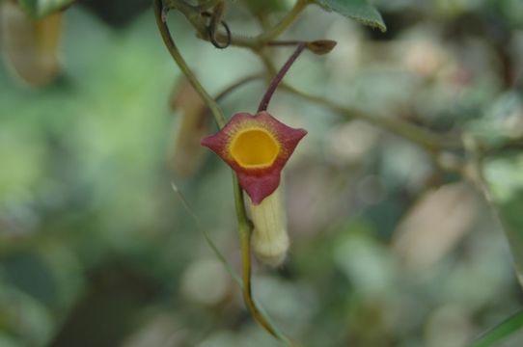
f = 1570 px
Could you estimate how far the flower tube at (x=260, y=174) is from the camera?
around 31.1 cm
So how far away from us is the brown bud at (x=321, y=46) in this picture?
around 33.1 cm
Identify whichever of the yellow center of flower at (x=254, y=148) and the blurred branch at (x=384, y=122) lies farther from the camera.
the blurred branch
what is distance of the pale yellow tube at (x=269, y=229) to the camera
around 33.3 cm
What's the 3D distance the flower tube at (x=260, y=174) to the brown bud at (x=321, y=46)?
around 3.6 cm
